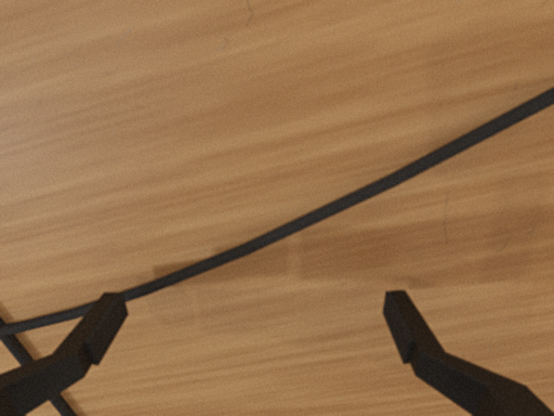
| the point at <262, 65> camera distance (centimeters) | 10 |
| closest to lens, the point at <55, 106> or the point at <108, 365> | point at <55, 106> |
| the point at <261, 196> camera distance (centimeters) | 12 |
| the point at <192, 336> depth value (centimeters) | 15 |
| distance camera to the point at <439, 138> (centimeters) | 11 |
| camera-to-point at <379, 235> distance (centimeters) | 13 |
